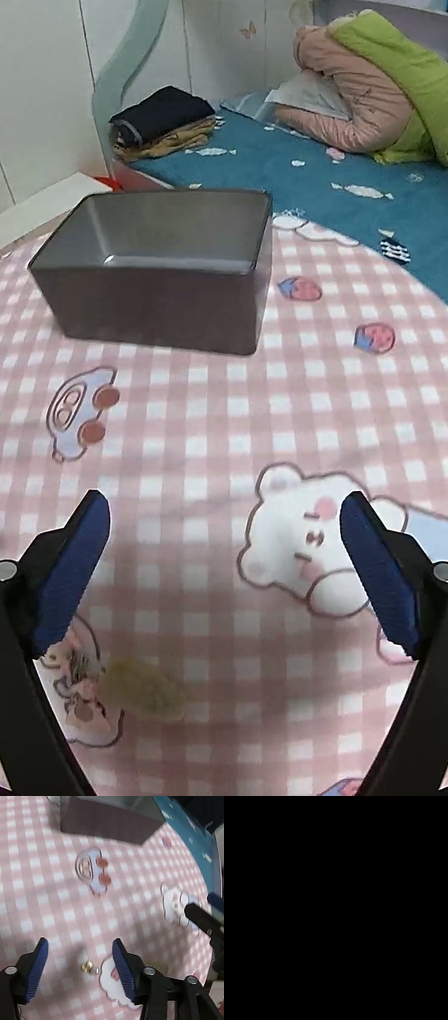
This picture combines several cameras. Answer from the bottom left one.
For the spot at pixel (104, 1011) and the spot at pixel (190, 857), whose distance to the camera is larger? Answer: spot at pixel (190, 857)
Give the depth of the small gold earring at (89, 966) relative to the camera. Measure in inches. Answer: 6.3
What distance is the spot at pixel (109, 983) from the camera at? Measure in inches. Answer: 6.5
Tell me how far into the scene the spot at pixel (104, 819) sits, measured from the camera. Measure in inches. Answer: 6.8
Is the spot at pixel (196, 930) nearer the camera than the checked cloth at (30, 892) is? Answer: Nope
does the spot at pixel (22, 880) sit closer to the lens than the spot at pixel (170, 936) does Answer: Yep
